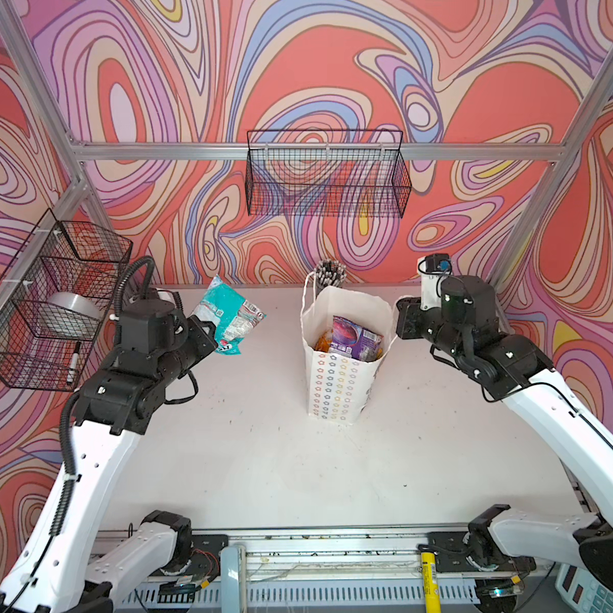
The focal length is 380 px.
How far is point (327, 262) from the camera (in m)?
1.049
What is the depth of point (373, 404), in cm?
96.8
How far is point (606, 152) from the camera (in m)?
0.825
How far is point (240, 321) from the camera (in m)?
0.725
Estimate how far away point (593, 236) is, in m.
0.854
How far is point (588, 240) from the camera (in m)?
0.869
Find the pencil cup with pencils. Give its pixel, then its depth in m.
(329, 272), 1.012 m
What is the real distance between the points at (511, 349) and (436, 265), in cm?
18.2
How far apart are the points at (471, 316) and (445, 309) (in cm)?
3.9
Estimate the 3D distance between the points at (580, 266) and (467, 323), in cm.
58.7
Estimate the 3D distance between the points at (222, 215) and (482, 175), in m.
0.721
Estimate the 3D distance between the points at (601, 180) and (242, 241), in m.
0.907
